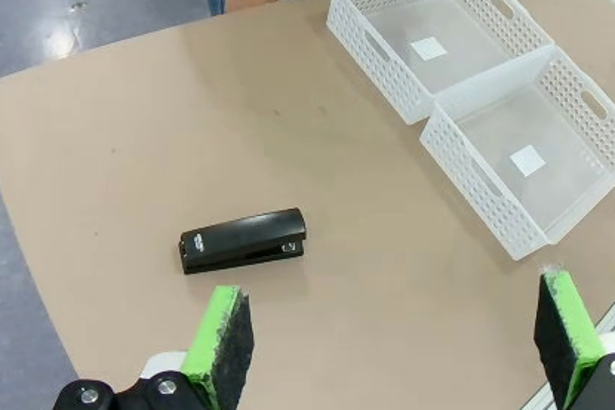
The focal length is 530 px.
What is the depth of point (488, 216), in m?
0.618
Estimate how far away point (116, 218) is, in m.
0.473
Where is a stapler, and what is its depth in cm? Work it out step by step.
Pixel: (243, 240)
Edges: (179, 253), (306, 230)
Apparent size = √((306 - 179)² + (253 - 230)²) = 129 px
Real size ≈ 11.7 cm
Distance = focal length × real size / apparent size = 530 × 11.7 / 129 = 48.1 cm
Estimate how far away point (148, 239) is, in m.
0.474
